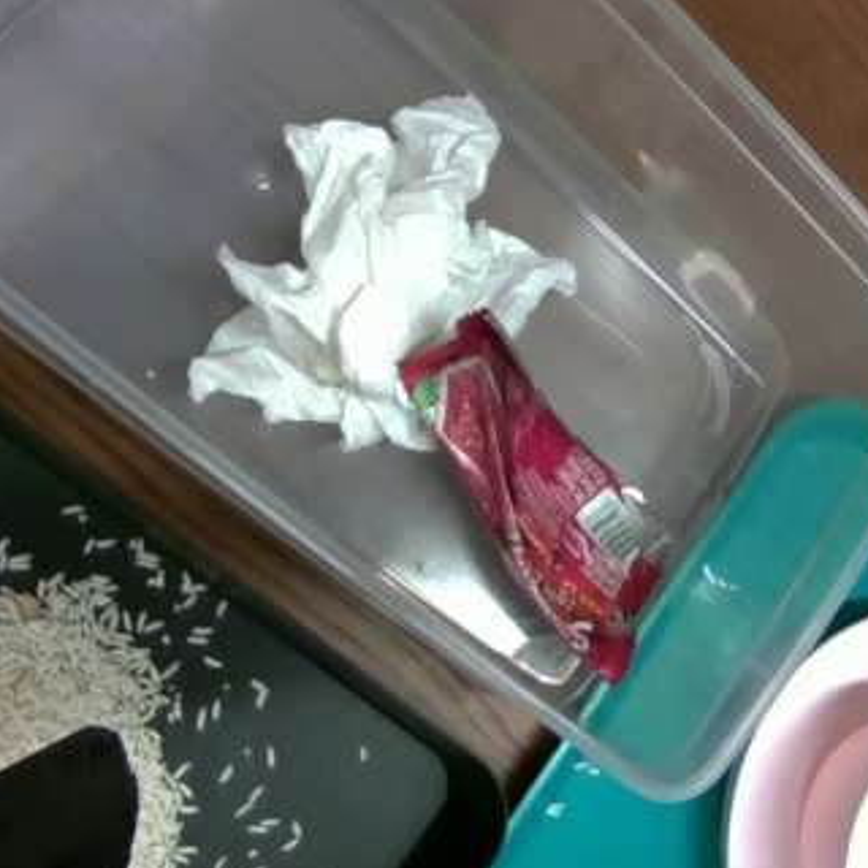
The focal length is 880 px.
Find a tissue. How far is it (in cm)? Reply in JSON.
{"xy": [367, 286], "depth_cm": 27.2}
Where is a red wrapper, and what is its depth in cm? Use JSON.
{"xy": [535, 486], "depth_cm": 30.6}
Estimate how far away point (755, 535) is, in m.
0.369
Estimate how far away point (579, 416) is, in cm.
34.9
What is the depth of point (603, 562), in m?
0.330
